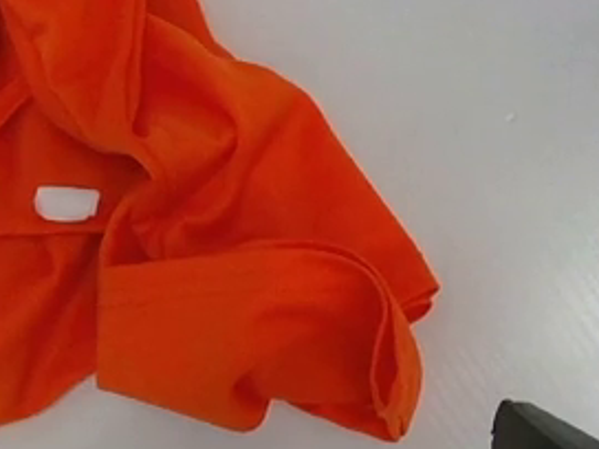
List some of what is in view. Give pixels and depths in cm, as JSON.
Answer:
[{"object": "t-shirt", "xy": [89, 150], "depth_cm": 39.0}]

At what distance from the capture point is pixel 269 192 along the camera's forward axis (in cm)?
36.3

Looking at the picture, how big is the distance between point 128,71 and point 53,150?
62 millimetres

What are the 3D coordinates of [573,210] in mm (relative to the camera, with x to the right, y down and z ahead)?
(108, -5, 350)

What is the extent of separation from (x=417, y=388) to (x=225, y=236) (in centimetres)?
10.1

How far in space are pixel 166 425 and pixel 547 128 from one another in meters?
0.205

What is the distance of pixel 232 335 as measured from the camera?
12.62 inches

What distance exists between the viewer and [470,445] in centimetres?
34.7

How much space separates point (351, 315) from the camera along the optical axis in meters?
0.318

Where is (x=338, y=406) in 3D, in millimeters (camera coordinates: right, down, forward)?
(15, 71, 335)

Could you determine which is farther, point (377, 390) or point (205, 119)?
point (205, 119)

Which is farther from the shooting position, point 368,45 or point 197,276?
point 368,45

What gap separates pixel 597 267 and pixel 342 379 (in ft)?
0.361

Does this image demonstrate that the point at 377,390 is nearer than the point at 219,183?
Yes

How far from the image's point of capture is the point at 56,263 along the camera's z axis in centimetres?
38.9

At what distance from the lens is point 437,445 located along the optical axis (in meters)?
0.351

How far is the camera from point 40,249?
393 mm

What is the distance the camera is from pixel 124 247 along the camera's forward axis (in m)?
0.366
